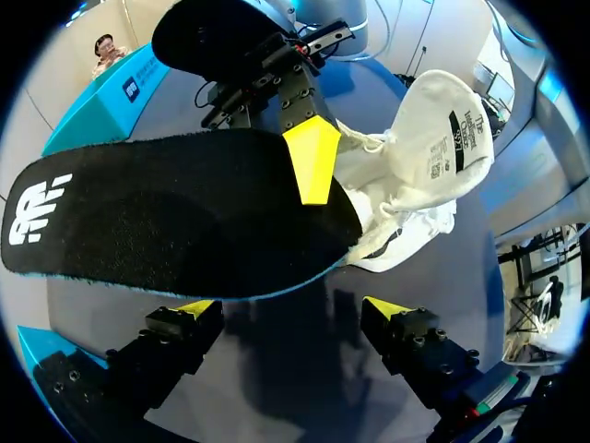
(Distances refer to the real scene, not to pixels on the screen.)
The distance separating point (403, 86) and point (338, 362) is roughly 56cm.
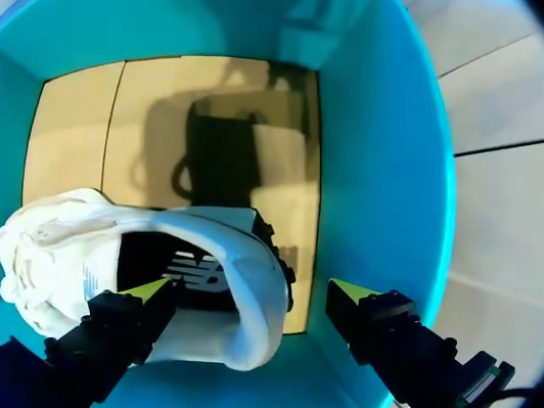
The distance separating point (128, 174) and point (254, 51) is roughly 17cm.
